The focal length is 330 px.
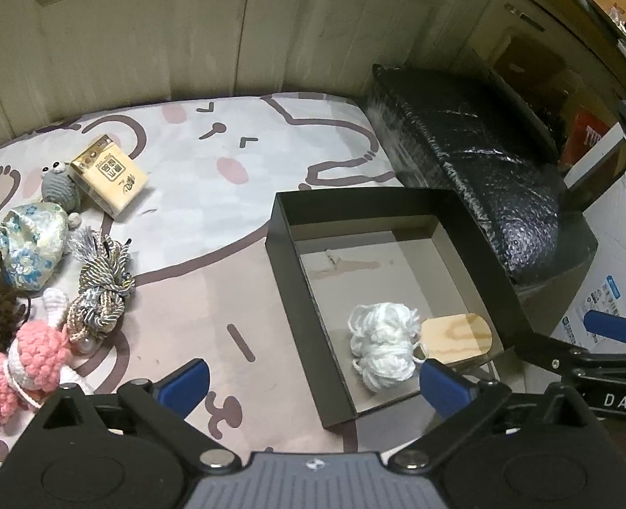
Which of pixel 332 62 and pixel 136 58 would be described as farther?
pixel 332 62

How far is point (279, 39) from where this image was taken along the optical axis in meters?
0.369

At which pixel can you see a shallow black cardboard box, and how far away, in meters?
[311,317], 0.215 meters

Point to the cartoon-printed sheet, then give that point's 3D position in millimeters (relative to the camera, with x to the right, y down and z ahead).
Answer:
(209,210), at (-103, -45, 315)

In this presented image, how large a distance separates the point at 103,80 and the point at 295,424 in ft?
1.499

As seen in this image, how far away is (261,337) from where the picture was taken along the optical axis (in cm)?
25.8

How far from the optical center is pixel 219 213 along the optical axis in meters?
0.316

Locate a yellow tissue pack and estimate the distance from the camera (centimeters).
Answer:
(110, 176), 26.9 centimeters

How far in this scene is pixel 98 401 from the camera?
7.8cm

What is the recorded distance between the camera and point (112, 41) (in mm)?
283

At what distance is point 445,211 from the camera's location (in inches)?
13.35

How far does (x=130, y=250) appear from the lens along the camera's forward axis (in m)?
0.272

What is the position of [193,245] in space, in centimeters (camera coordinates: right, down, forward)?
(-10.9, -0.9, 29.0)

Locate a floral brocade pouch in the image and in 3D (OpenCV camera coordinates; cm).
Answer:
[32, 246], at (-25.0, -1.5, 21.6)

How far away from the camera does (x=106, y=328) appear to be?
208 millimetres

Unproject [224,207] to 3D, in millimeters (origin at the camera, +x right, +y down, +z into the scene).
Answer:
(-89, -48, 321)

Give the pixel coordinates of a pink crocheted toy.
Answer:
(24,365)

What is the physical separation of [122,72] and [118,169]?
17.2 cm

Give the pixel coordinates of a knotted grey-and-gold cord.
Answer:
(103, 290)

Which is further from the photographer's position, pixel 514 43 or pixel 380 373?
pixel 514 43

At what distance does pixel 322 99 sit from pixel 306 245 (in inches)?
10.49

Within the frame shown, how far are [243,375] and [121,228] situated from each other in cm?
18.5
